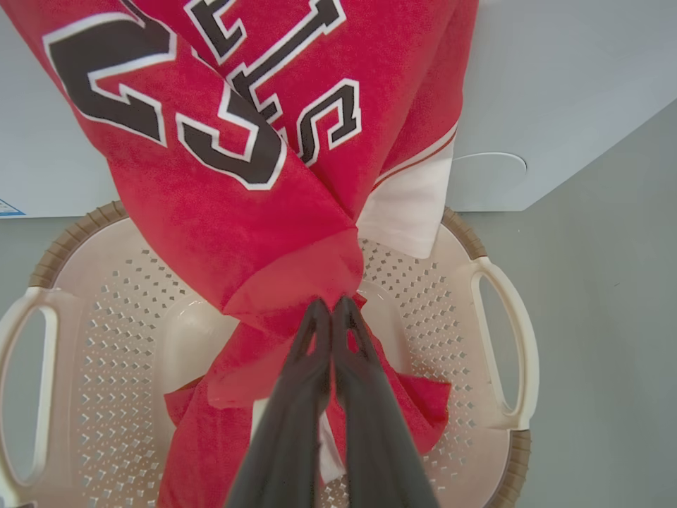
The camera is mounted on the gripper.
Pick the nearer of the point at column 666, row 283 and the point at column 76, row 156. the point at column 76, row 156
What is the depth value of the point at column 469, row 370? 24.0 centimeters
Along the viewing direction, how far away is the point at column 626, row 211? 42.6 centimeters
